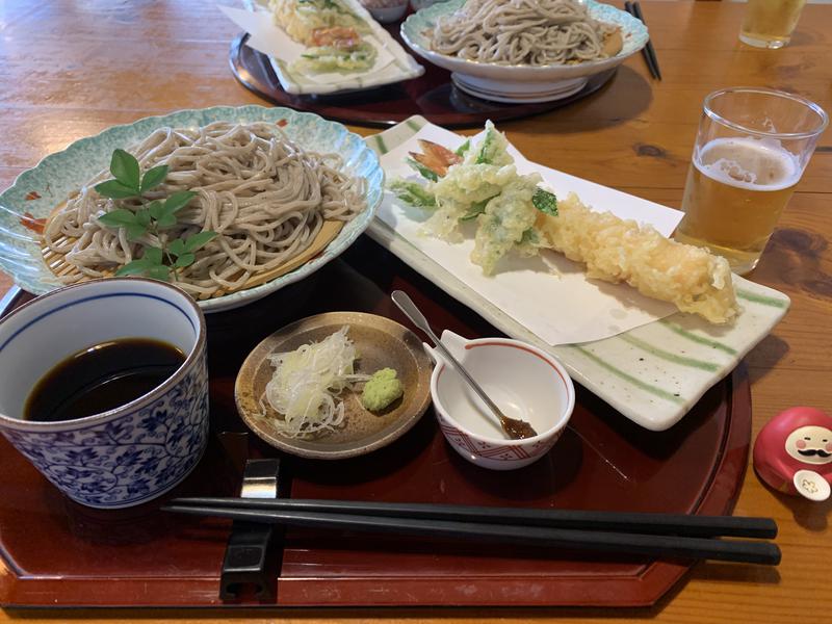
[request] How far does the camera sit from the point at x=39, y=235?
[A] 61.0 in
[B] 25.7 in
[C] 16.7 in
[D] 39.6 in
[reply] [C]
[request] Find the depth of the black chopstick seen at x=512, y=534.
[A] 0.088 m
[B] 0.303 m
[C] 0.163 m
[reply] [B]
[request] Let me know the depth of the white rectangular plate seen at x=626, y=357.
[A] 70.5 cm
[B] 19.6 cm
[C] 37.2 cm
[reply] [C]
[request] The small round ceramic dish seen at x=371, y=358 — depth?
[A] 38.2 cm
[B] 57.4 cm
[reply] [A]
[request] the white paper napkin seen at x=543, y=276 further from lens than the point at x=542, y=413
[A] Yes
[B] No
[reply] [A]
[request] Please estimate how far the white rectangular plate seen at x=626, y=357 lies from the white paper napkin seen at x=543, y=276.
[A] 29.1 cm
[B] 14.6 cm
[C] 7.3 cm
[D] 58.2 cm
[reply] [C]
